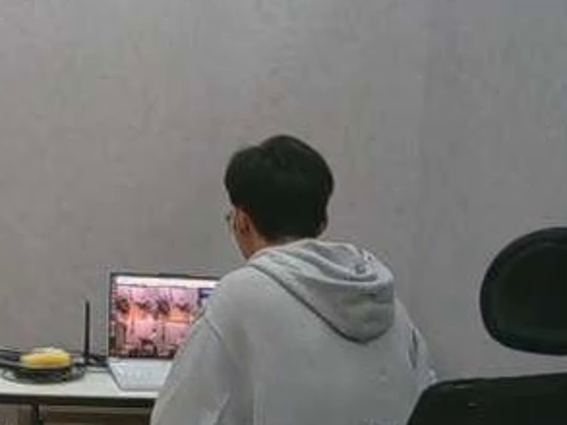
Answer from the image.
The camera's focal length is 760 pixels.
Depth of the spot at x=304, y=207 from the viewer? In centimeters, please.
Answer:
139.0 centimeters
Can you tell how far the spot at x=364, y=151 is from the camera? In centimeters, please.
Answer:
234.2 centimeters
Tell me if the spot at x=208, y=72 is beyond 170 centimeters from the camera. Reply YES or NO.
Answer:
YES
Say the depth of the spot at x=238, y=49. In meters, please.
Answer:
2.253 meters
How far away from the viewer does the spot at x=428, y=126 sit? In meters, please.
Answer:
2.351 meters
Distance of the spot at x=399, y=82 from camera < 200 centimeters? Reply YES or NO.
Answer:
NO
